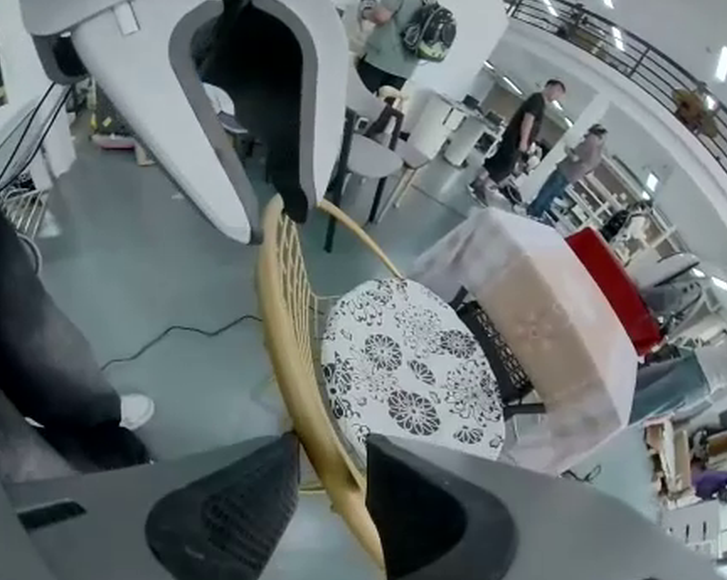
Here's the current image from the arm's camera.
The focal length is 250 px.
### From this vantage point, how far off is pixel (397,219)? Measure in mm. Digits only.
1818

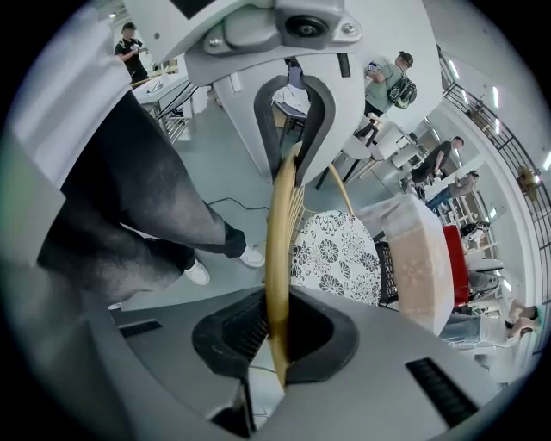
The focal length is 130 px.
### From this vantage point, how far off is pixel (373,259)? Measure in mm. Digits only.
448

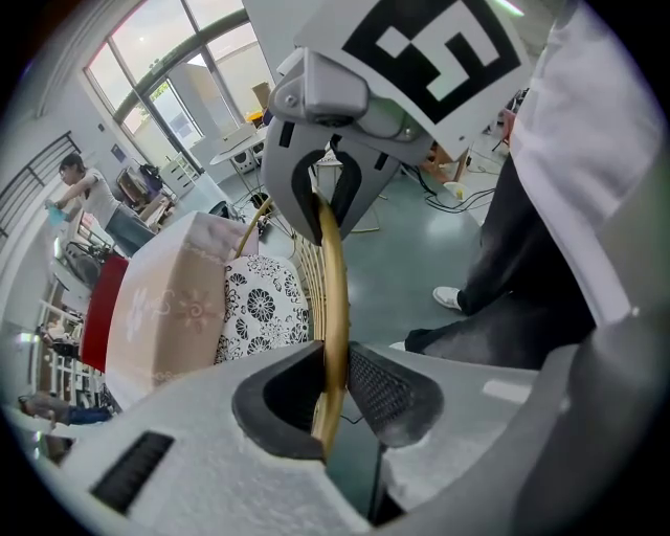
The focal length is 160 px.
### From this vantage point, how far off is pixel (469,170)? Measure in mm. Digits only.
1285

